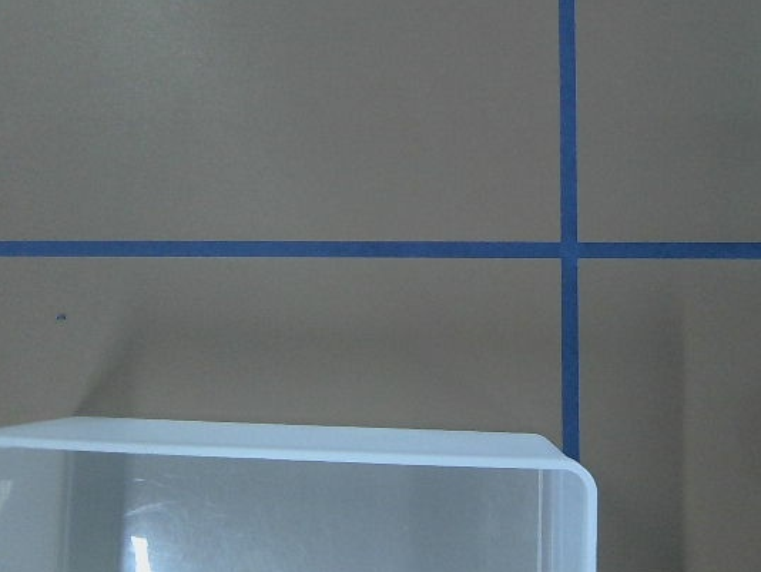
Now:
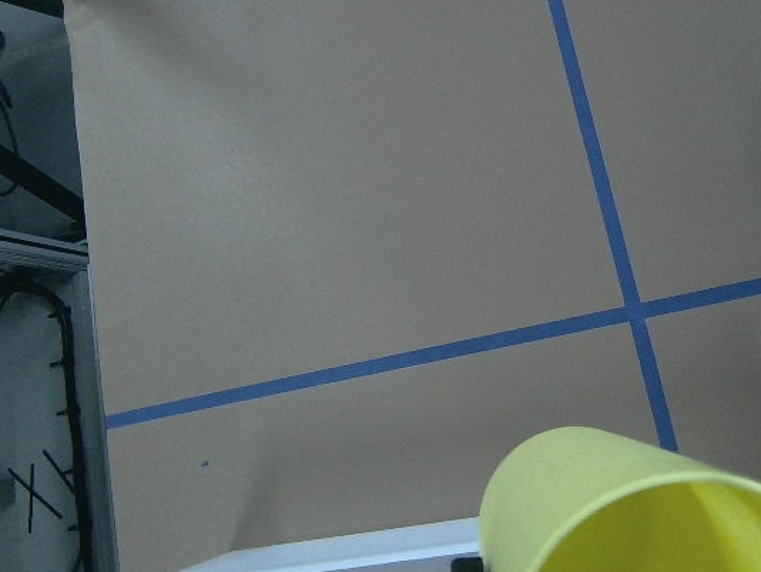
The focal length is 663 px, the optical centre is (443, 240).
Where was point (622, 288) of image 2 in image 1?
[561, 224]
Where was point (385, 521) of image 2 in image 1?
[256, 414]
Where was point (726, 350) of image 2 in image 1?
[649, 307]
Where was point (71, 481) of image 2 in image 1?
out of view
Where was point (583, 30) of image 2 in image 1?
out of view
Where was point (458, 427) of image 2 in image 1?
[356, 331]
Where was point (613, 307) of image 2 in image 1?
[548, 240]
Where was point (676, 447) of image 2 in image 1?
[576, 393]
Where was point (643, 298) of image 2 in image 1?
[580, 238]
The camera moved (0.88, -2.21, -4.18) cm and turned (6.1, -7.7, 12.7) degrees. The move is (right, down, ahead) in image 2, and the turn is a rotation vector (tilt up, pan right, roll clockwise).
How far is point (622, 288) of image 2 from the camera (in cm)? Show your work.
Same point in image 1: (561, 224)
Lens distortion: small
With the camera's turn undone = (561, 224) rotated by (-6.1, 7.7, -12.7) degrees = (656, 258)
Disparity in x = 656 - 622 = 34 px
Pixels from centre = 656 - 443 = 213 px
Depth = (focal length · move right - pixels from centre · move ahead) / disparity = (663 · 0.88 - 213 · (-4.18)) / 34 = (583.44 - (-890.34)) / 34 = 1473.78 / 34 = 43.3 cm
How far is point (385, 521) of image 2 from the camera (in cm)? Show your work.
Same point in image 1: (256, 414)
Lens distortion: small
With the camera's turn undone = (256, 414) rotated by (-6.1, 7.7, -12.7) degrees = (394, 514)
Disparity in x = 394 - 385 = 9 px, too small to triangulate
Depth by eye ≈ 44.4 cm
